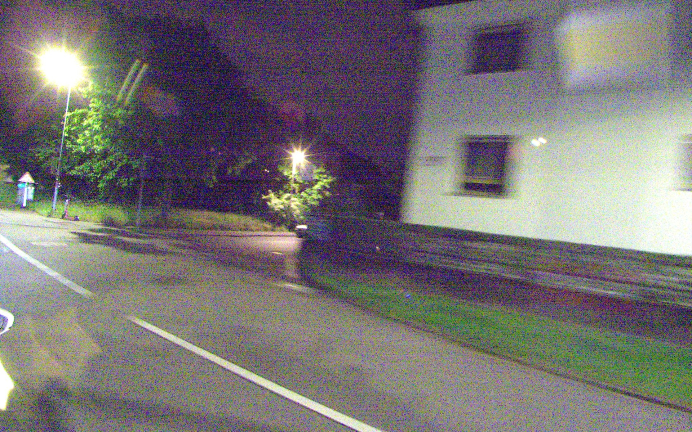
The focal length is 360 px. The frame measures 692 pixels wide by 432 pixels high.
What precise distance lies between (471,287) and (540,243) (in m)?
1.52

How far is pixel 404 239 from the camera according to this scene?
26.4ft

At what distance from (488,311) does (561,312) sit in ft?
4.03

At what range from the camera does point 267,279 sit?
860 cm

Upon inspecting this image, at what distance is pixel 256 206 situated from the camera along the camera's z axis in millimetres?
39929

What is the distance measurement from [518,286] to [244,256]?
9.35 metres

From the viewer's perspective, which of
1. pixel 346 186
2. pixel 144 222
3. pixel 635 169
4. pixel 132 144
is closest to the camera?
pixel 635 169

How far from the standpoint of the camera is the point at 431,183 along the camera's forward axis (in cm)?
919

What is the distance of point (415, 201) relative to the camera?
9348 millimetres

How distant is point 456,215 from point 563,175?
8.05 ft

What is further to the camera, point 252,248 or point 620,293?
point 252,248

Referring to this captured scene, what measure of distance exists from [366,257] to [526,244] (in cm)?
337

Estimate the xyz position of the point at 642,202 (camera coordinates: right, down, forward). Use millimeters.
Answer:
(6020, -456, 7259)

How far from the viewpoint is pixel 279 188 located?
33.6 m

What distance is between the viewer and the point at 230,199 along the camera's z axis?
115ft

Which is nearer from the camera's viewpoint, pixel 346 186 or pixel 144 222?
pixel 144 222

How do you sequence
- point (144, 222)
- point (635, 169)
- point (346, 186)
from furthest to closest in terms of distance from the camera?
point (346, 186), point (144, 222), point (635, 169)

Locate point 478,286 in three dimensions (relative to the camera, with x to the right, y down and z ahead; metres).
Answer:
(2.62, 1.17, 7.11)

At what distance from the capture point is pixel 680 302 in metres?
5.95

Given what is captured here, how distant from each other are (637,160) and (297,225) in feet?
82.6

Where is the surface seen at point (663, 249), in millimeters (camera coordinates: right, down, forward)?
(6265, 456, 7056)

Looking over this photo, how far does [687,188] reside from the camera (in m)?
7.15

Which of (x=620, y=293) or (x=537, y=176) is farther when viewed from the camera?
(x=537, y=176)
